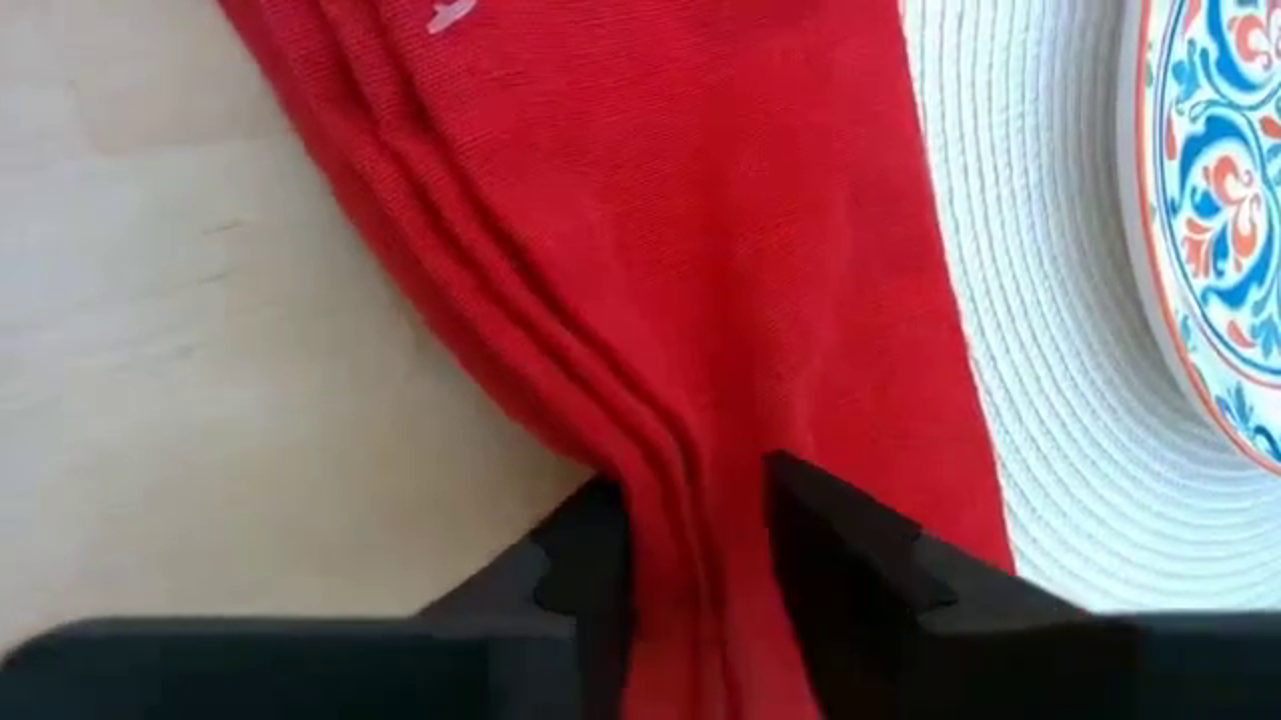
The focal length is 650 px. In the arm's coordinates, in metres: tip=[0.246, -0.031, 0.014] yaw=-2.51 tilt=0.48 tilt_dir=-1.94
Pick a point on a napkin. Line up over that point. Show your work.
Napkin: at (699, 481)
Going straight down, the gripper lands at: (705, 477)
Gap right in the image: about -0.001 m
Gap up in the image: about 0.000 m
Image right, in the arm's axes = (cos(yaw), sin(yaw)) = (cos(-2.51), sin(-2.51)) = (-0.807, -0.590)
Image up, in the arm's axes = (-sin(yaw), cos(yaw)) = (0.590, -0.807)
Move = gap right * image right + gap up * image up = -0.001 * (-0.807, -0.590) + 0.000 * (0.590, -0.807) = (0.001, 0.001) m
New position = tip + move = (0.246, -0.031) + (0.001, 0.001) = (0.247, -0.030) m
Distance to move = sqrt(0.001^2 + 0.001^2) = 0.001 m
Lined up before the move (within 0.02 m)? 0.001 < 0.02, so yes
